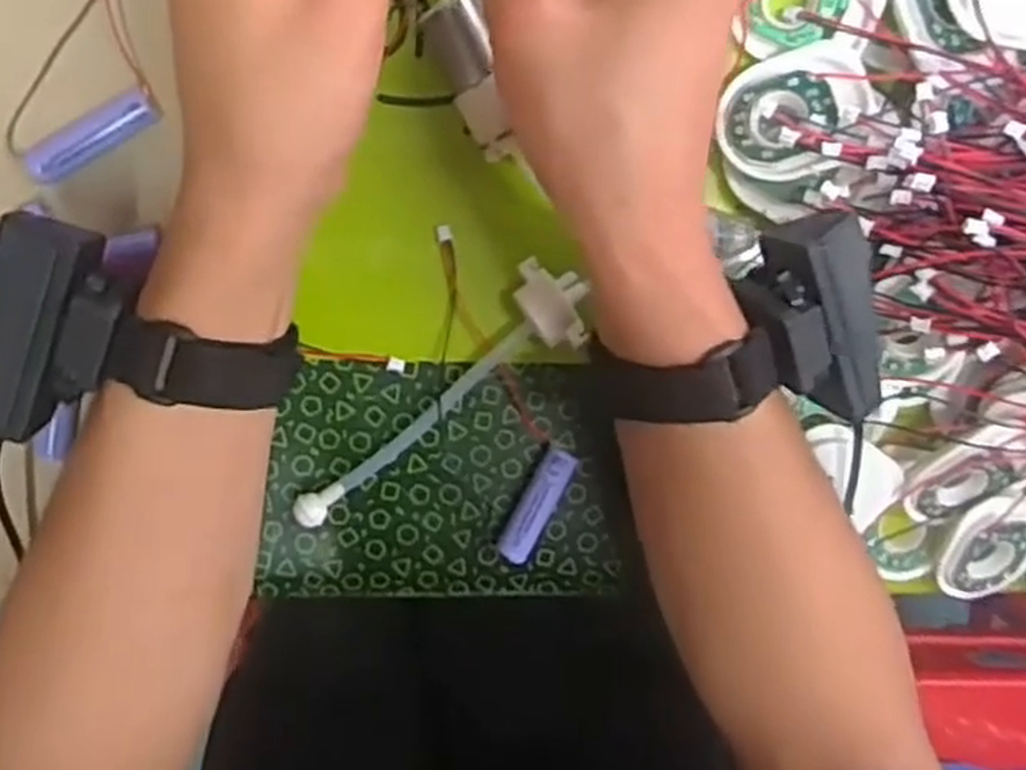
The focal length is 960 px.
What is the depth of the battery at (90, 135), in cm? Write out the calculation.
Opposite edges: (27, 174), (150, 100)
Physical size ~ 5.3 cm
Size in the image = sqrt((150 - 27)**2 + (174 - 100)**2) = 144 px
Distance = focal length * physical size / size in the image = 960 * 5.3 / 144 = 35.3 cm
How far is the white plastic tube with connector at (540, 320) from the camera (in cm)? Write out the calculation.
Opposite edges: (561, 275), (318, 527)
Physical size ~ 13.9 cm
Size in the image = sqrt((561 - 318)**2 + (527 - 275)**2) = 350 px
Distance = focal length * physical size / size in the image = 960 * 13.9 / 350 = 38.1 cm
